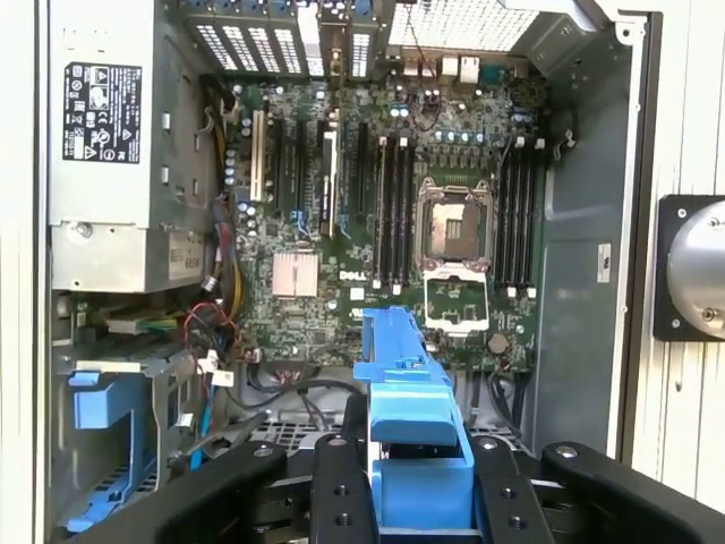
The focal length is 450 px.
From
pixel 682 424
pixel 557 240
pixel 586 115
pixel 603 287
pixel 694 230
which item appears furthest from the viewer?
pixel 682 424

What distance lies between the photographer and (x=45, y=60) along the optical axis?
292 mm

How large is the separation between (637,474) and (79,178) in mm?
339

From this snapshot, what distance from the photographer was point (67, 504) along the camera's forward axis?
33.2 cm

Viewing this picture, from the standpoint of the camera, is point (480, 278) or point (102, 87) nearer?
point (102, 87)

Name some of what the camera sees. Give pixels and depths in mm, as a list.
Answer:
- motherboard (374, 226): 456 mm

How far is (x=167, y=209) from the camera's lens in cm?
33.3

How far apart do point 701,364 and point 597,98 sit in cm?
34.9

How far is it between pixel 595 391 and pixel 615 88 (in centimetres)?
23.3

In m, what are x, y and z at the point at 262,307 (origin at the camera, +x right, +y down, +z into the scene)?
(-0.102, 0.030, 0.459)

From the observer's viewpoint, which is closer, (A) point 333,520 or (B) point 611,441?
(A) point 333,520

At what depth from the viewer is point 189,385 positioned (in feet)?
1.285

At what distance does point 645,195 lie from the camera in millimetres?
317

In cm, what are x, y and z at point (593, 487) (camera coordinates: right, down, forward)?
(5.2, 4.7, 9.9)

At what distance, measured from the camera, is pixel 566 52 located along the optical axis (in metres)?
0.363

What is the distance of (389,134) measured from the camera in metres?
0.452

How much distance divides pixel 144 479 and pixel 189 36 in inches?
14.43

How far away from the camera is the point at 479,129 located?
45.7 centimetres
